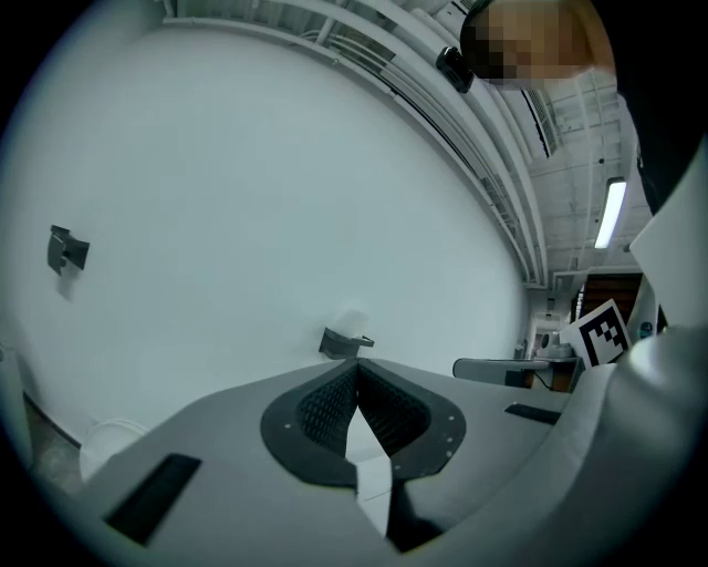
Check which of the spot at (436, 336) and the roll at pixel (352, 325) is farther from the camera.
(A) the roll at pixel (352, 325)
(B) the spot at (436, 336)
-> B
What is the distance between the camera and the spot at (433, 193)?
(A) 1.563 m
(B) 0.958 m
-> B
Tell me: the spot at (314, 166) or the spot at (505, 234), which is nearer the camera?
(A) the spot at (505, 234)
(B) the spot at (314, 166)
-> B
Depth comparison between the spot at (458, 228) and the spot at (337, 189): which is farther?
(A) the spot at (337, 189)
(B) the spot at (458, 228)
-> B
